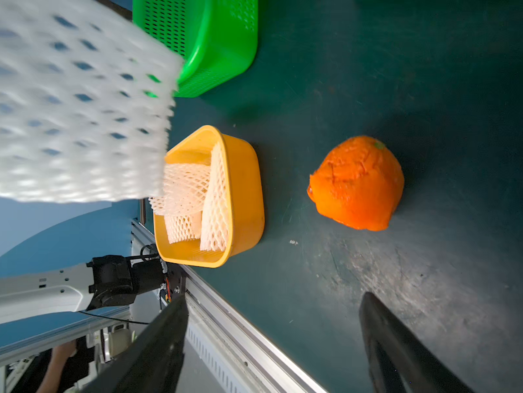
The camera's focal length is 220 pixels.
Where does the green perforated basket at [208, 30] sit laterally compared with the fingertips?
Answer:
Left: 6.5 centimetres.
From the jaws, how far left or right is the orange?
Answer:
Right: 5.8 centimetres.
how much further does the gripper need to advance to be level with the orange
Answer:
Roughly 7.1 centimetres.
Which way should the end effector shift to line up with the yellow tray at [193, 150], left or right?
Answer:
Left.
how far away is the green perforated basket from the camera in this shot
Answer:
Roughly 22.7 centimetres.
Determine the axial distance between the fingertips and the yellow tray.
Answer:
Roughly 26.6 centimetres.
